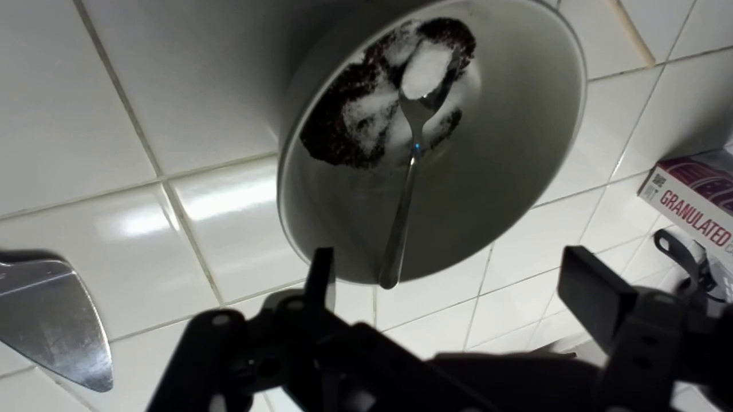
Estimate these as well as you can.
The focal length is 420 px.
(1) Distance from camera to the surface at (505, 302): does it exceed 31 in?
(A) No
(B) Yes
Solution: A
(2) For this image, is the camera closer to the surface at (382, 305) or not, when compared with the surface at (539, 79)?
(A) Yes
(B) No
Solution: B
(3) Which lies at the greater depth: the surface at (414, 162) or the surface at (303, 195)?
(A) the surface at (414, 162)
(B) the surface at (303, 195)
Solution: A
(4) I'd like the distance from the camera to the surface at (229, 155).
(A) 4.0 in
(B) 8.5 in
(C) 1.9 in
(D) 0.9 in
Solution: B
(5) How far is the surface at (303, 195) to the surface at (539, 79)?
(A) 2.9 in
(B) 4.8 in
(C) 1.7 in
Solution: B
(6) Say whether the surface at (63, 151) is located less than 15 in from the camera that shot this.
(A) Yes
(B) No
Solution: A
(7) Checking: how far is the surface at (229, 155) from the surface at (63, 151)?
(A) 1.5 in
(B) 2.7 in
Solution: B
